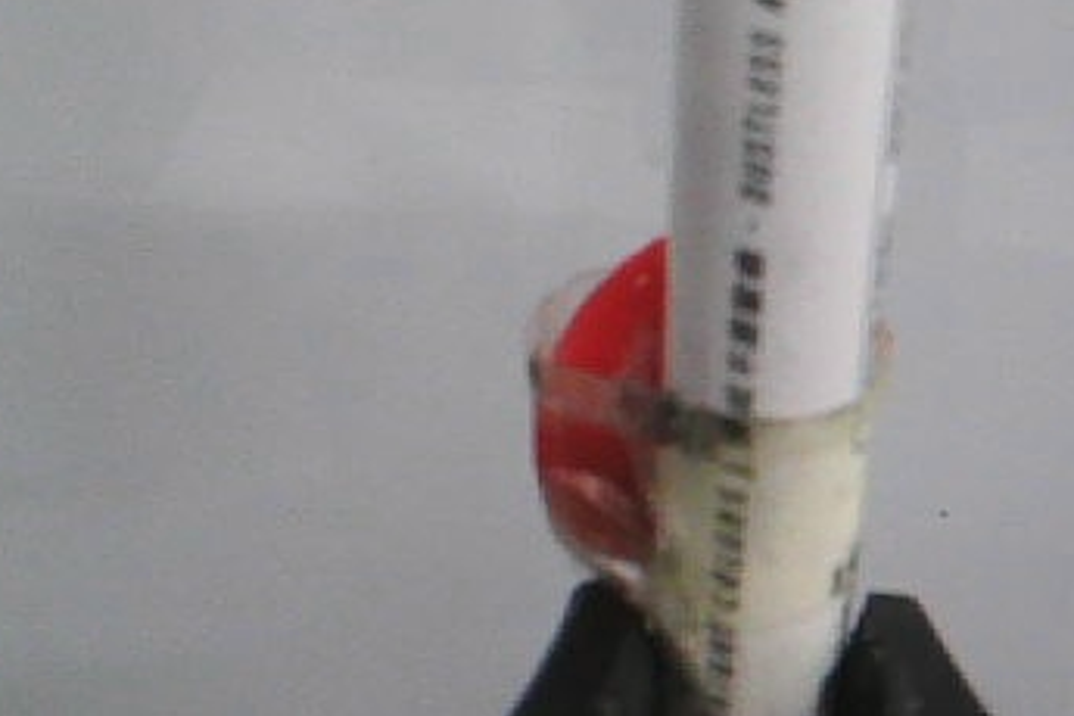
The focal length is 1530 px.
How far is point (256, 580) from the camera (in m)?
0.21
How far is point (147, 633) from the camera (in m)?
0.21
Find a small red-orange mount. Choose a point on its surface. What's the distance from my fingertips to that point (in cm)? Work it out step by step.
Where the fingertips would meet: at (746, 703), depth ≈ 11.6 cm
Small red-orange mount: at (596, 452), depth ≈ 10.6 cm
Ahead = object depth − fingertip depth = 10.6 − 11.6 = -1.0 cm
Right of the fingertips ≈ -1.0 cm
Down from the fingertips ≈ -2.0 cm
Total distance = √(ahead² + right² + down²) = √((-1.0)² + (-1.0)² + (-2.0)²) = 2.4 cm
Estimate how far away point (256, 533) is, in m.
0.20
